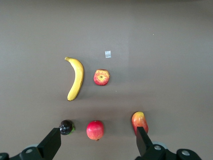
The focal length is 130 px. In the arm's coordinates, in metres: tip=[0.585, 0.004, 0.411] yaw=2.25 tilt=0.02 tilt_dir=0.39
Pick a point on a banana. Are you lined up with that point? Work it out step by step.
Banana: at (76, 77)
Going straight down, the gripper lands at: (105, 84)
Offset right in the picture ≈ -0.124 m
Offset up in the picture ≈ 0.038 m
Picture right, in the arm's axes = (cos(yaw), sin(yaw)) = (cos(2.25), sin(2.25)) = (-0.628, 0.778)
Picture up, in the arm's axes = (-sin(yaw), cos(yaw)) = (-0.778, -0.628)
Move = offset right · picture right + offset up · picture up = -0.124 · (-0.628, 0.778) + 0.038 · (-0.778, -0.628) = (0.048, -0.120) m
New position = tip + move = (0.585, 0.004) + (0.048, -0.120) = (0.633, -0.116) m
Distance to move = √(0.048² + (-0.120)²) = 0.129 m
Lined up (within 0.02 m)? 0.129 ≥ 0.02, so no
